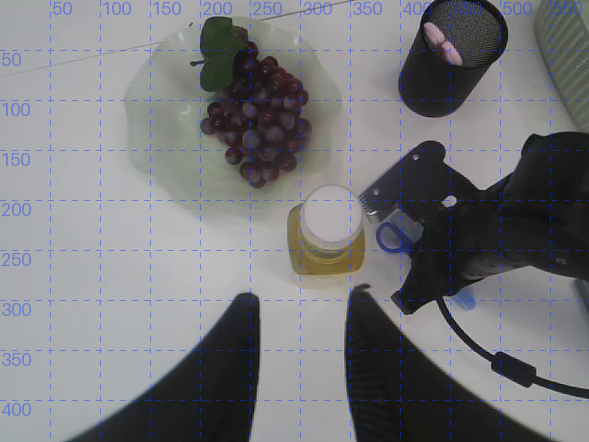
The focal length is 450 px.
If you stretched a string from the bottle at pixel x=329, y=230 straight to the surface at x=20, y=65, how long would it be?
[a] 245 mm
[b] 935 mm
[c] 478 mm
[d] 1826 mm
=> c
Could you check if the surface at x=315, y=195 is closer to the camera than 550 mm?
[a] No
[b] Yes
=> b
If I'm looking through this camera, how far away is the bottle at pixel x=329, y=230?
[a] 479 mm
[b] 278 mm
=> b
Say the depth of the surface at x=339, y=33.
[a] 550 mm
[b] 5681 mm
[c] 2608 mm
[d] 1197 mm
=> a
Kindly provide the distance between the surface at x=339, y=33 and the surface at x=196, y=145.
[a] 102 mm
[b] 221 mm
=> b
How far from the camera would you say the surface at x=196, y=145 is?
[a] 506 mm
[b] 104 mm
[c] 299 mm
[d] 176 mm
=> a
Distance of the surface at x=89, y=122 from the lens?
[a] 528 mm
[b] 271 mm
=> a
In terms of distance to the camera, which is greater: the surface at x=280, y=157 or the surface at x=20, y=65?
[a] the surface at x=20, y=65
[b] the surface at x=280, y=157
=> a
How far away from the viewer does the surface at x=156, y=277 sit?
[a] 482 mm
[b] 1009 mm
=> a
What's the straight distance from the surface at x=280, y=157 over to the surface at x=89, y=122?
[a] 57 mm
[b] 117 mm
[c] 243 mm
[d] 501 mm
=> c
